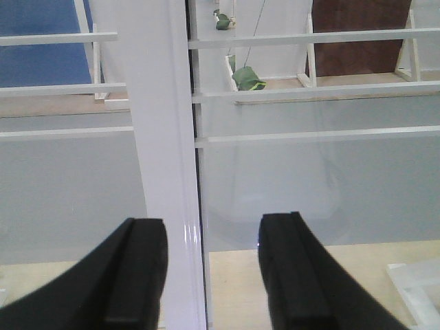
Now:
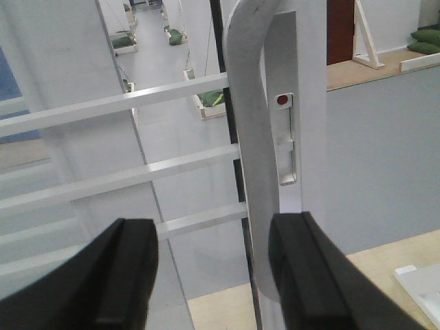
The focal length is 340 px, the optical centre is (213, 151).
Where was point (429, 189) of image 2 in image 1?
[438, 203]
